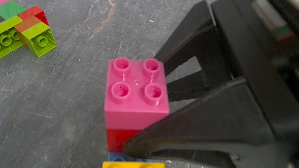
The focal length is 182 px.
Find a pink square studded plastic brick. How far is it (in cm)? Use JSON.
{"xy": [135, 91], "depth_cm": 9.4}
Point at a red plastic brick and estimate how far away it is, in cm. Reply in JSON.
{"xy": [119, 140], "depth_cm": 11.1}
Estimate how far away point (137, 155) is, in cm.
11.0
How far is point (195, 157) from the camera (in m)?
0.107
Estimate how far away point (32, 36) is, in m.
0.237
